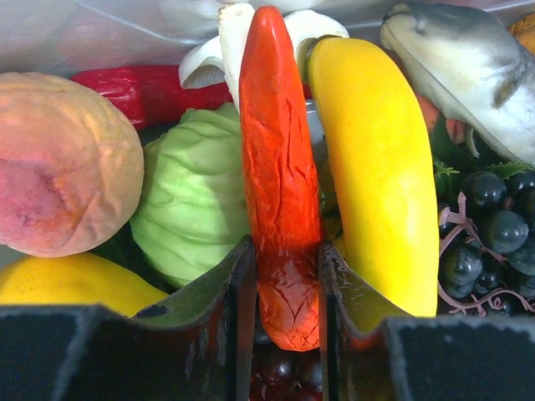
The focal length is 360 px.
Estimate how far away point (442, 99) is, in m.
0.163
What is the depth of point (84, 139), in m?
0.112
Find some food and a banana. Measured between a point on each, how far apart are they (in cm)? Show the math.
Food: at (48, 158), depth ≈ 10.3 cm
Banana: at (380, 163), depth ≈ 12.0 cm
Difference across the image ≈ 9.9 cm
Depth difference = 12.0 - 10.3 = 1.7 cm
Distance = √(difference across the image² + depth difference²) = √(9.9² + 1.7²) = 10.0 cm
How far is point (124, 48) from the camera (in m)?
0.141
